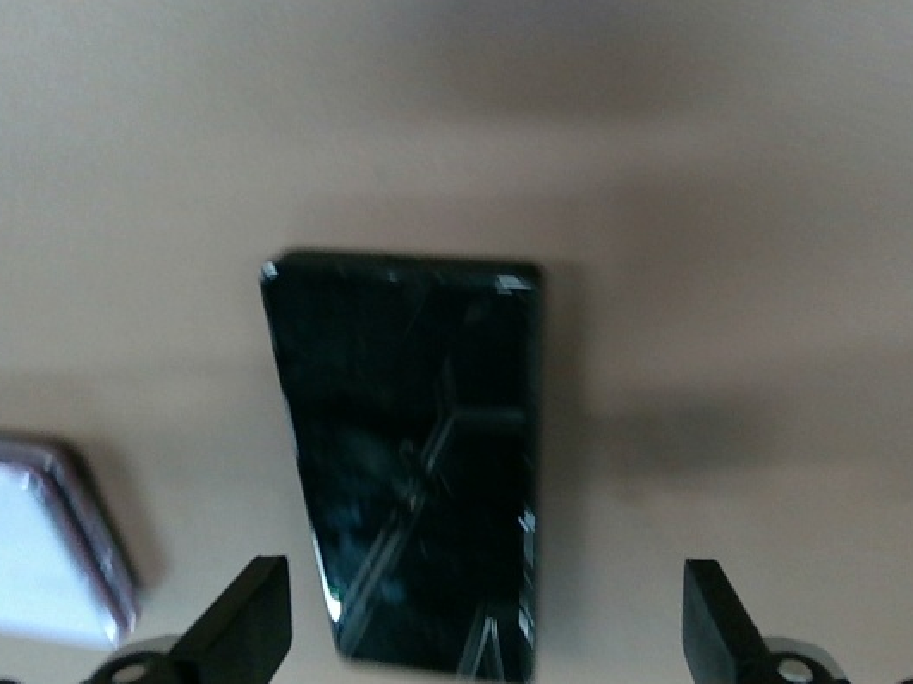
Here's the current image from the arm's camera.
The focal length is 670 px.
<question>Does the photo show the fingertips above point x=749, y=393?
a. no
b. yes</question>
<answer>a.</answer>
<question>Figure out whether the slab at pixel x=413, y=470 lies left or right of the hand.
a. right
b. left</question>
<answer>b.</answer>
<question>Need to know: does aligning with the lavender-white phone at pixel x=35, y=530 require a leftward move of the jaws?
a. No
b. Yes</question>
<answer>b.</answer>
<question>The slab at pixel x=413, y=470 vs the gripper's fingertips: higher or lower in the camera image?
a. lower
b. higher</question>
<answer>b.</answer>
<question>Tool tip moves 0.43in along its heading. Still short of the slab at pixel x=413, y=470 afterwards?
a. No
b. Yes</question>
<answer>b.</answer>
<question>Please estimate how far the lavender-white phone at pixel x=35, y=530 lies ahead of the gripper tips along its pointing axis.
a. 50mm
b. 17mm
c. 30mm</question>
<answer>a.</answer>
